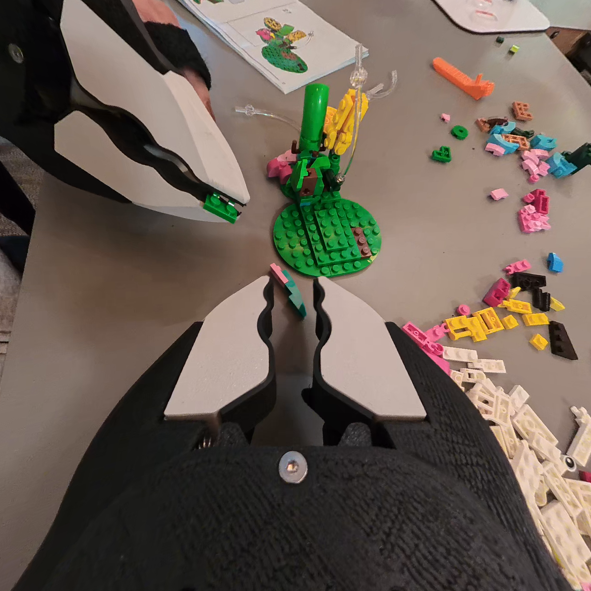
<question>How far from the camera would you say the grey table at <112, 287> is?
Options: 13.1 inches | 5.9 inches | 8.8 inches</question>
<answer>5.9 inches</answer>
<question>What's the depth of the spot at <347, 26> in this frame?
Options: 11.3 inches | 34.1 inches | 19.6 inches | 6.5 inches</question>
<answer>11.3 inches</answer>
<question>Distance between the grey table at <112, 287> and the small green brick at <221, 207> please
Options: 7.0 inches | 29.3 inches | 3.4 inches | 14.4 inches</question>
<answer>3.4 inches</answer>
<question>Q: distance between the spot at <579, 575> and the brown brick at <361, 243>?
Options: 8.1 inches | 5.5 inches | 17.6 inches | 11.9 inches</question>
<answer>8.1 inches</answer>
